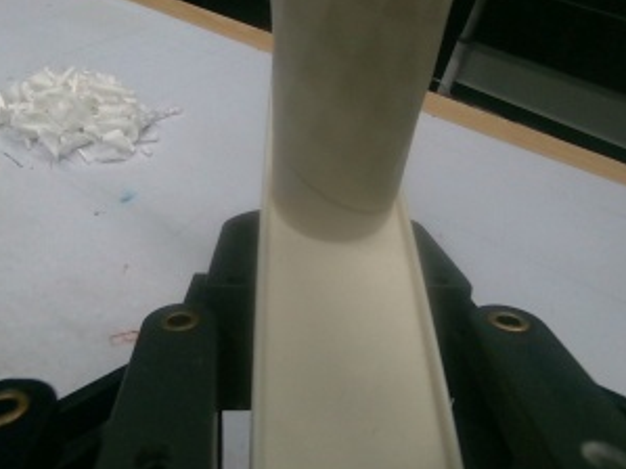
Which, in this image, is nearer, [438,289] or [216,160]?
[438,289]

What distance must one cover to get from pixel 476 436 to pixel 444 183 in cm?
31.1

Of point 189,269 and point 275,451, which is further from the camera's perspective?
point 189,269

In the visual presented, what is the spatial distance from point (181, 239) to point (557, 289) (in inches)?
9.33

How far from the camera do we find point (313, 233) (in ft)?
0.29

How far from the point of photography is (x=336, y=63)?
0.07 m

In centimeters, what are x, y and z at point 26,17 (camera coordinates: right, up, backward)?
(-30.0, 22.7, -45.3)

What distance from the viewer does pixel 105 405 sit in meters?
0.07

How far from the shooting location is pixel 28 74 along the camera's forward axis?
37.3cm

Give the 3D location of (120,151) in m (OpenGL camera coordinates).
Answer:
(-0.138, 0.059, -0.315)

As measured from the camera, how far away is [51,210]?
0.26 meters

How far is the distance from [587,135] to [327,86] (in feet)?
5.66

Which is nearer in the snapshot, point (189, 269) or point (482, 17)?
point (189, 269)

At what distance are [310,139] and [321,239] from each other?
20mm

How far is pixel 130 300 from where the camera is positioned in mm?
228

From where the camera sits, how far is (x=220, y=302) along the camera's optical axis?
0.266 ft

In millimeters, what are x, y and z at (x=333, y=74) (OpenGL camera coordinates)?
(3, 26, -73)

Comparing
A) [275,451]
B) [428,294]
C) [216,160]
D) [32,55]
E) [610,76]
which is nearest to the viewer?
[275,451]

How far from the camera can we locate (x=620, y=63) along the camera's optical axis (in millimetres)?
1380

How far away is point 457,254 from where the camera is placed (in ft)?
1.00

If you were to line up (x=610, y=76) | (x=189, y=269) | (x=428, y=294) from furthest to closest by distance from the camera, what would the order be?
(x=610, y=76)
(x=189, y=269)
(x=428, y=294)

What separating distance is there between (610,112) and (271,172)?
1685 mm

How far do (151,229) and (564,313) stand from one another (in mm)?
253
